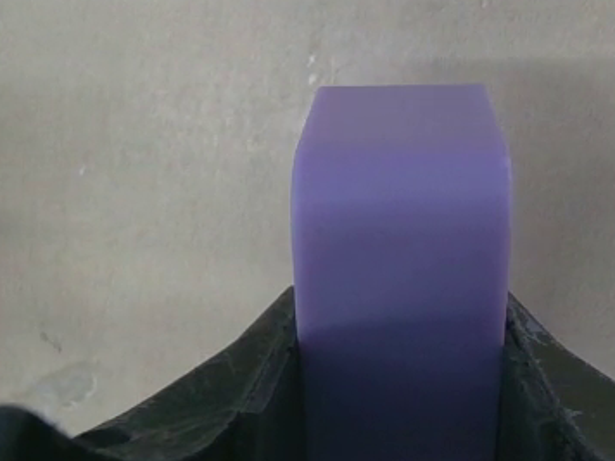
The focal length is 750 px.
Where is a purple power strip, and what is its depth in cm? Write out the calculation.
Pixel: (401, 171)
Endpoints: (299, 333), (501, 333)
Size in pixels = 501 - 299 = 202 px
True size ≈ 2.9 cm
Distance from the camera = focal length × true size / size in pixels = 750 × 2.9 / 202 = 10.8 cm
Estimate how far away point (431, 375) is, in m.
0.111
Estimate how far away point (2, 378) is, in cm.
26.4
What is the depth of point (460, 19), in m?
0.195
